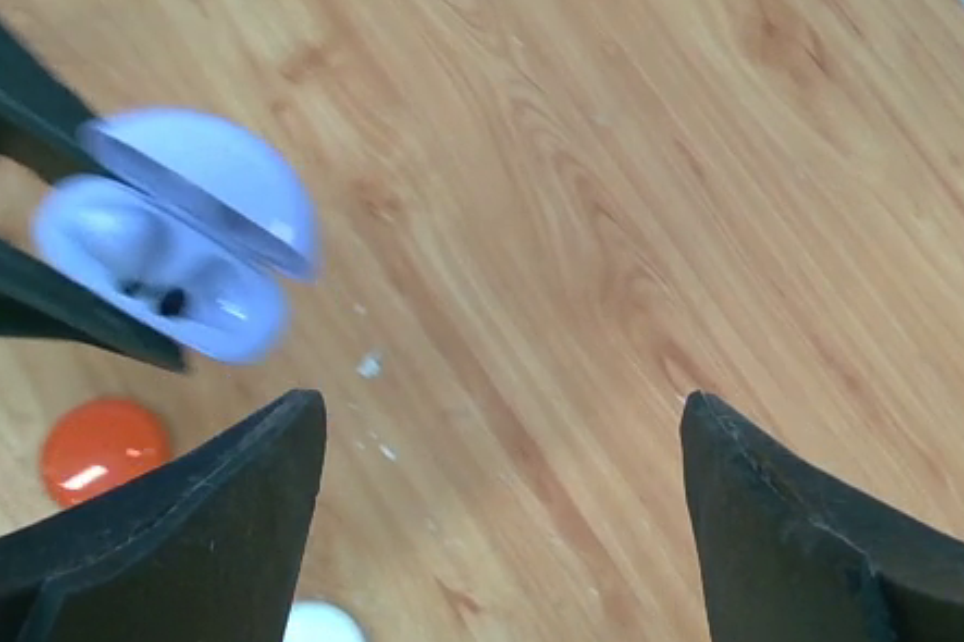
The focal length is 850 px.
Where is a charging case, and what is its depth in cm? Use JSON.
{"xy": [207, 216], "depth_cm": 16.0}
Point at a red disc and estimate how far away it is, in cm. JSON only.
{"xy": [112, 440], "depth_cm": 34.7}
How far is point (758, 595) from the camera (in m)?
0.100
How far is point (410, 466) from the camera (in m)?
0.393
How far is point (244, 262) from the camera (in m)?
0.168
